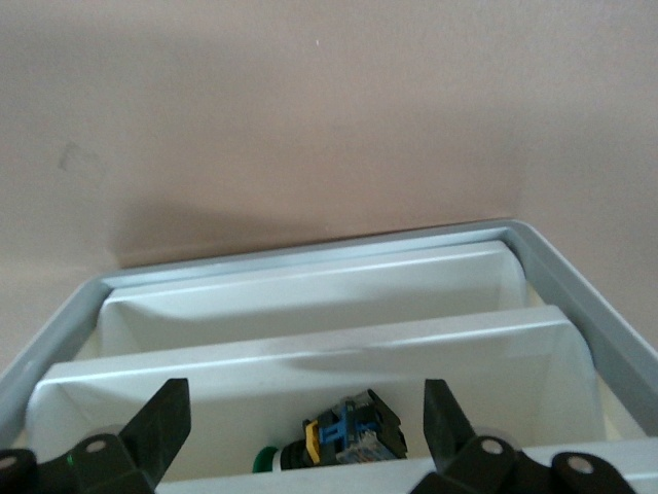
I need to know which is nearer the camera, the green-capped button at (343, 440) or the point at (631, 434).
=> The point at (631, 434).
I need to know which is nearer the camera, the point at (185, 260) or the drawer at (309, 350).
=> The drawer at (309, 350).
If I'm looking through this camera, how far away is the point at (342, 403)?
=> 20.7 cm.
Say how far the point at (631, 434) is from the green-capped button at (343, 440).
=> 11.9 cm.
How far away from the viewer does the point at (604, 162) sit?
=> 23.1 cm.
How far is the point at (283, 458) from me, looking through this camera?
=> 20.8 cm.
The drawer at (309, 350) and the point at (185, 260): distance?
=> 12.8 cm.
